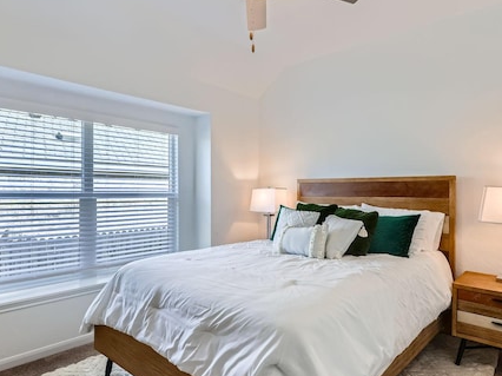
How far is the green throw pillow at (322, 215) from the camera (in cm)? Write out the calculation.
Opposite edges: (296, 206), (337, 208)
True size: about 36.7 cm
Size in the image = sqrt((337 - 296)^2 + (208 - 206)^2) = 41 px
Focal length: about 350 px
Distance from the camera = focal length * true size / size in the image = 350 * 36.7 / 41 = 313.3 cm
